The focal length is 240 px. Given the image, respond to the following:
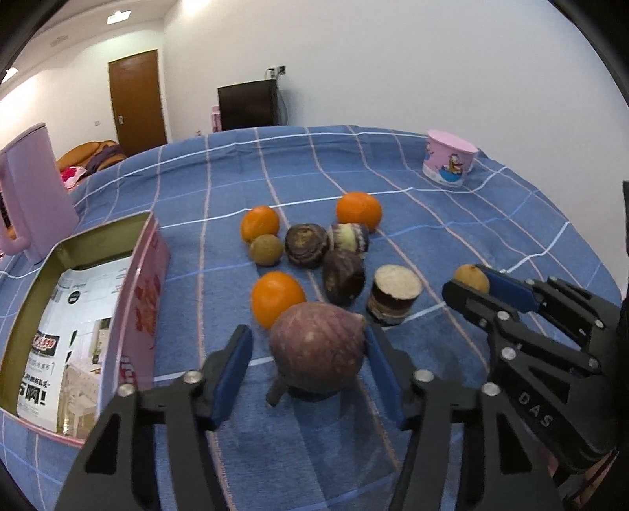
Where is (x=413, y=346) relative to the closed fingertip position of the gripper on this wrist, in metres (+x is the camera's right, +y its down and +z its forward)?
(0.071, 0.017, 0.013)

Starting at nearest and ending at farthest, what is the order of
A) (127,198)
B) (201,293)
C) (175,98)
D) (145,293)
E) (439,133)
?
(145,293)
(201,293)
(127,198)
(439,133)
(175,98)

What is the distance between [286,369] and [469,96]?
1.167 meters

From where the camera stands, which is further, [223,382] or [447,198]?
[447,198]

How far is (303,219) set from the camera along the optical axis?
0.836ft

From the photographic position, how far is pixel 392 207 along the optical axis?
0.276 m

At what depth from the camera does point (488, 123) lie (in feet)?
2.130

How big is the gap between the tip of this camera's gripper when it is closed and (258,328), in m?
0.039

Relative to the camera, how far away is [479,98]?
607 millimetres

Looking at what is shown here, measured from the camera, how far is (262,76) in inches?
54.03

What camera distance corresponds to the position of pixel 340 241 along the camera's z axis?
0.184 m

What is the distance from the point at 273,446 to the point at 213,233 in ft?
0.663

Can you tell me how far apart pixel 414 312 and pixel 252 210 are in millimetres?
162

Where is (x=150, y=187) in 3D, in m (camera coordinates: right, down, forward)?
(-0.258, -0.133, 0.316)

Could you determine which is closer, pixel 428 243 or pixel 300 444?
pixel 300 444

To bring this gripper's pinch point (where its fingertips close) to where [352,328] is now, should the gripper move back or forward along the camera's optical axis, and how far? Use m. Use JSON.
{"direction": "back", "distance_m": 0.023}

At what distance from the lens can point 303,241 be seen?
19.1cm

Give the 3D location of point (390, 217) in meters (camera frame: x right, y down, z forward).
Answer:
(0.095, -0.059, 0.259)

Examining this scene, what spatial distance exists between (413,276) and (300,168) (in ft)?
0.920

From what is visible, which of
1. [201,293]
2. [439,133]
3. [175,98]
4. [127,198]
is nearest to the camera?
[201,293]

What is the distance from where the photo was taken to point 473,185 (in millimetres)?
367

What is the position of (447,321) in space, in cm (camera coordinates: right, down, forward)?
(10.6, 4.0, 15.6)

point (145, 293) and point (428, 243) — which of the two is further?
point (428, 243)

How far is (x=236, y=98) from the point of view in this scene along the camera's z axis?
1463 millimetres

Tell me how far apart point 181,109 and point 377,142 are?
3550mm

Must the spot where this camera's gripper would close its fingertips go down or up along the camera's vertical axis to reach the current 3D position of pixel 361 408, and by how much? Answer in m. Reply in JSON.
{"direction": "down", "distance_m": 0.043}

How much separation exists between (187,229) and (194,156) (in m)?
0.181
